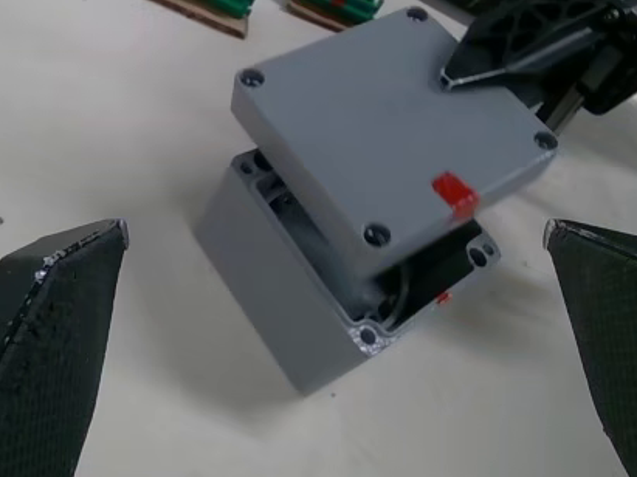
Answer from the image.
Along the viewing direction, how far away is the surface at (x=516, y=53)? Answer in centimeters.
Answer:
About 19.6 centimeters.
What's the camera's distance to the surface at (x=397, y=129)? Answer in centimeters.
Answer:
About 17.6 centimeters.
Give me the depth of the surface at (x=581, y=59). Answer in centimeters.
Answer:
About 21.9 centimeters.
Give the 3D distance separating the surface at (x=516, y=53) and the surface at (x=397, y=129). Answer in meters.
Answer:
About 0.054 meters.
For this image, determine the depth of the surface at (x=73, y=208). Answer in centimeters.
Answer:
About 19.4 centimeters.
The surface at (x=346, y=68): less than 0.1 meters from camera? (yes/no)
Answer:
No.
